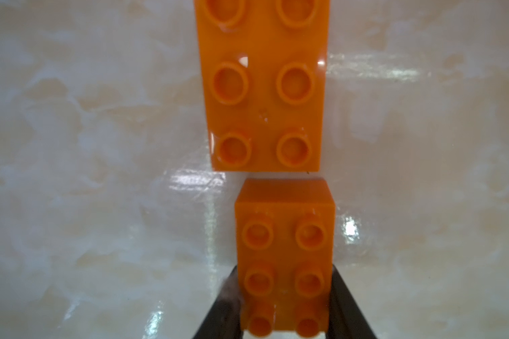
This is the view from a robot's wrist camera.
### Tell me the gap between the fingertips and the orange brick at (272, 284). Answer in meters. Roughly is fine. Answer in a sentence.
The fingertips are 0.03 metres from the orange brick at (272, 284).

